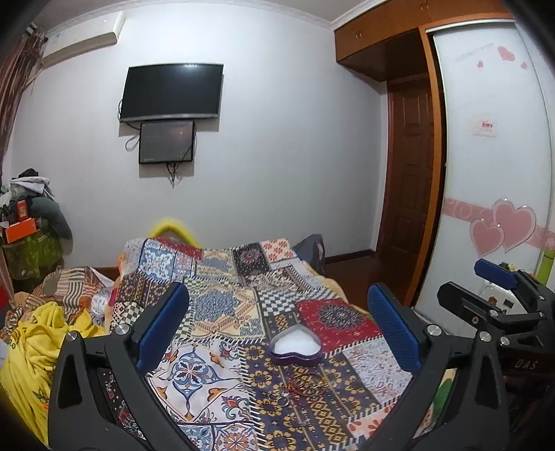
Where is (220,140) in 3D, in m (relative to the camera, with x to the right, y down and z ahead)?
(-0.418, -0.599, 1.422)

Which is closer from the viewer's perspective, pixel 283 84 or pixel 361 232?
pixel 283 84

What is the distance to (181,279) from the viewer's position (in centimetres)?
67.3

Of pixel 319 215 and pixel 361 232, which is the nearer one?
pixel 319 215

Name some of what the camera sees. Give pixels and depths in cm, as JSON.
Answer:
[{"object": "heart-shaped box", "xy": [296, 347], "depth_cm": 36.3}, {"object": "bed", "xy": [215, 312], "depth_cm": 47.3}, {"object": "brown door", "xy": [409, 173], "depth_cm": 173.0}]

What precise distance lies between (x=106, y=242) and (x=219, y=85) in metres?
1.437

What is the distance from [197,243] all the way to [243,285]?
3.098 feet

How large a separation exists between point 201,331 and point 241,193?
1.274m

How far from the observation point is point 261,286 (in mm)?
743

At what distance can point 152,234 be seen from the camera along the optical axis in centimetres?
136.8

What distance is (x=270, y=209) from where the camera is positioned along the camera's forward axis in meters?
1.712

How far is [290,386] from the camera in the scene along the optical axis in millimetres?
284

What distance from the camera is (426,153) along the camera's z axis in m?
1.509

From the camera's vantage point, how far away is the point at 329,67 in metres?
1.574

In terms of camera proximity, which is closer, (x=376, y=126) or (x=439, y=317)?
(x=439, y=317)

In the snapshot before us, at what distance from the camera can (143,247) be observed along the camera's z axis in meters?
0.681

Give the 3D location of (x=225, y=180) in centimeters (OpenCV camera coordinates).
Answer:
(-38.2, -31.4, 151.7)

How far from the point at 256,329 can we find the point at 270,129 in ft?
4.828
